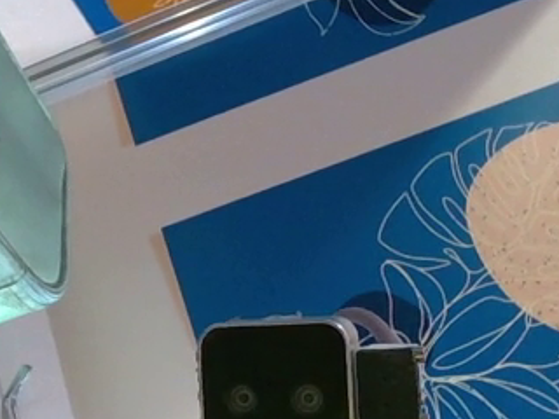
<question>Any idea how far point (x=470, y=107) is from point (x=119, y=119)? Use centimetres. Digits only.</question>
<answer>41.5</answer>
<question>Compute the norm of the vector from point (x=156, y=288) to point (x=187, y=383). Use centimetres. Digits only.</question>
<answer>11.2</answer>
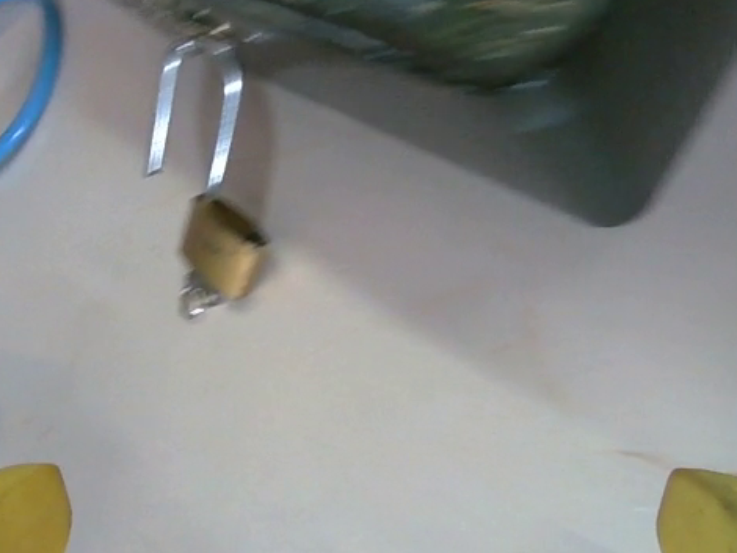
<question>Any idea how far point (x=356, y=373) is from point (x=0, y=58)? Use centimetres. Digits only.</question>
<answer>32.4</answer>
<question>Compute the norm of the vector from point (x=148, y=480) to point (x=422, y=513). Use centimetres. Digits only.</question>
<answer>11.4</answer>
